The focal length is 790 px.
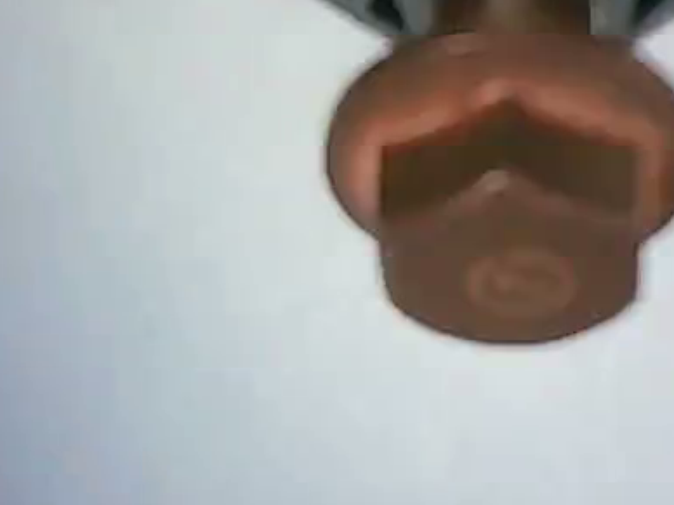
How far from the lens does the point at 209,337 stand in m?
0.261

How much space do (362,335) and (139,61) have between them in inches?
4.36

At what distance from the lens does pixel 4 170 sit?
0.797ft

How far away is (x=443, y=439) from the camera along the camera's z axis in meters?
0.270

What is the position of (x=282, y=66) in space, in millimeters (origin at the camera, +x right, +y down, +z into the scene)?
(-16, -54, 228)

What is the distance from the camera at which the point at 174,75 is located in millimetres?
229

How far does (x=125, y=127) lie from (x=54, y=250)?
0.049 m

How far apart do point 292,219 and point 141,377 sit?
0.077 meters

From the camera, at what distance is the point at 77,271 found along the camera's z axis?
10.02 inches

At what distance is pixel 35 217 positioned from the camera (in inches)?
9.77

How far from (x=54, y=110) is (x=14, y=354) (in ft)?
0.287

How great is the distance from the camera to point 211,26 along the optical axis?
0.734 ft

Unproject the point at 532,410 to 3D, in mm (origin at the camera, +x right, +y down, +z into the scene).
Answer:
(63, 50, 264)

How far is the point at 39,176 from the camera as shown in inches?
9.56
